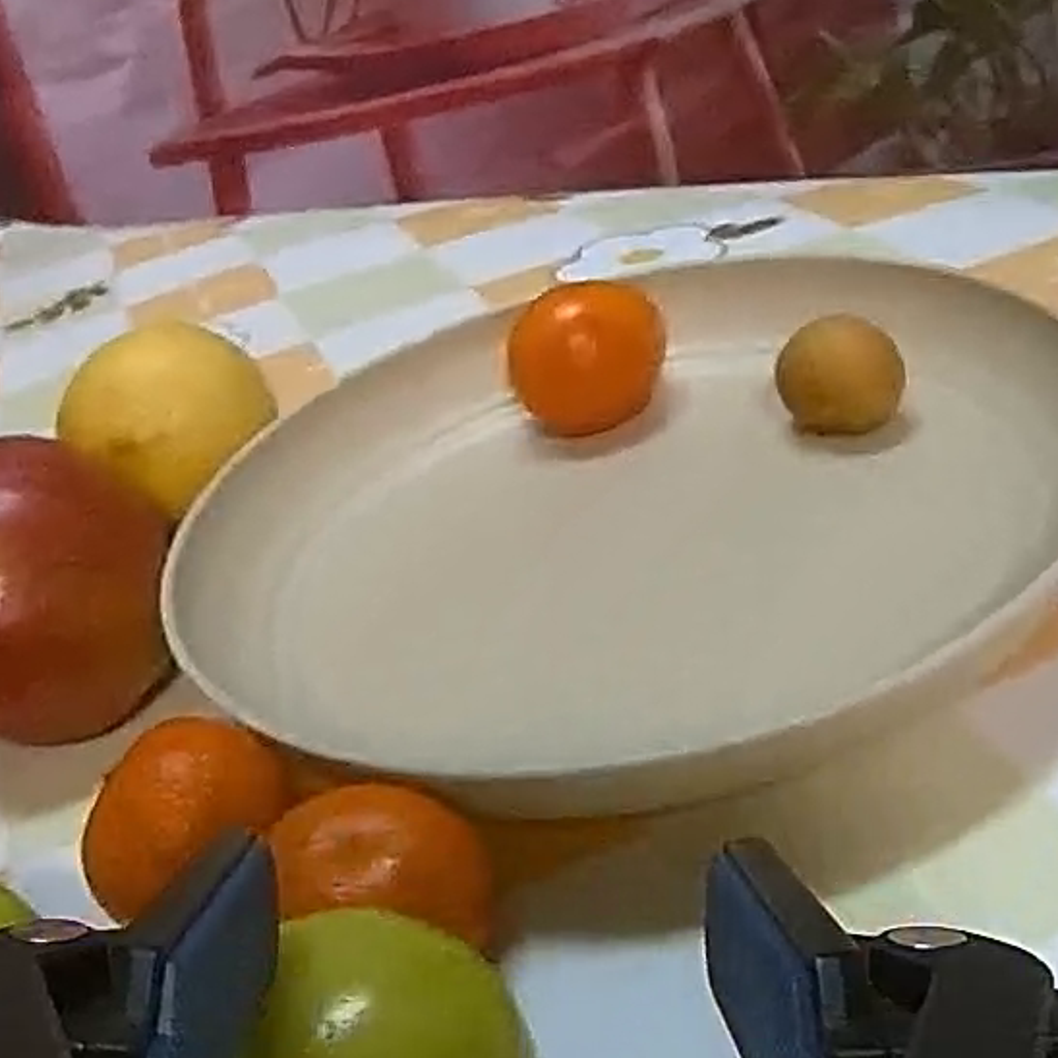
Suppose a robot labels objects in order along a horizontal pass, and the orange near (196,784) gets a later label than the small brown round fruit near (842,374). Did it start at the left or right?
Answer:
Right
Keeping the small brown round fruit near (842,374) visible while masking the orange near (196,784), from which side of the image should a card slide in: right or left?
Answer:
Left
